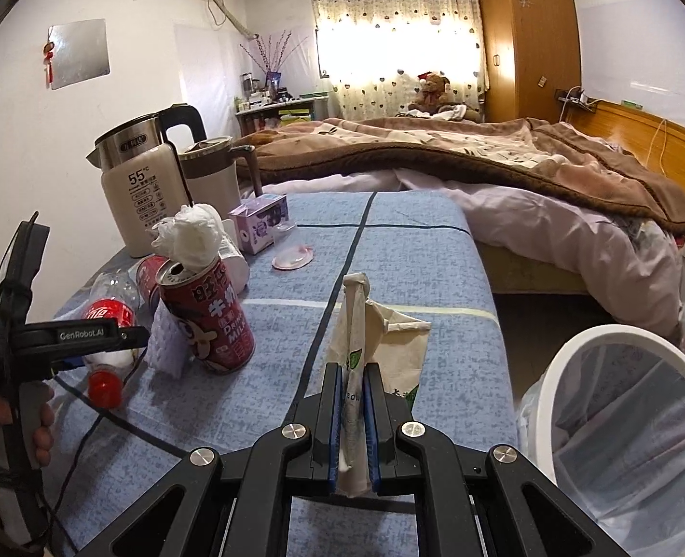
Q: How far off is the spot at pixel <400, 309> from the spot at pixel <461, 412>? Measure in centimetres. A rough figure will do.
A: 10cm
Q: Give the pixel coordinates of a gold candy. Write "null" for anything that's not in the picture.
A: null
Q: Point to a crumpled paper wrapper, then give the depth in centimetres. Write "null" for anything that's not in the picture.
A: <374, 341>, 12cm
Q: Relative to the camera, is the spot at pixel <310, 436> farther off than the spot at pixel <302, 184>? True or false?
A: false
